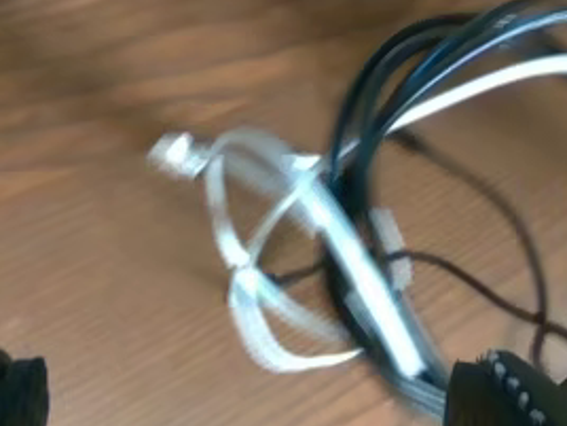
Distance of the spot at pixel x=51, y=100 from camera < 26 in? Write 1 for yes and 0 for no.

1

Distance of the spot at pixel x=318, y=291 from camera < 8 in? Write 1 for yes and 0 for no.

0

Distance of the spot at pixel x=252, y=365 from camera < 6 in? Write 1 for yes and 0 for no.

0

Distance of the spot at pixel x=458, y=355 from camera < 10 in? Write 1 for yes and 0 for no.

0

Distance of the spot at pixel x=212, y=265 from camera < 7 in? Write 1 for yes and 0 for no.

0

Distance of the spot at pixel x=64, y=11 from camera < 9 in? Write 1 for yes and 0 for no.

0

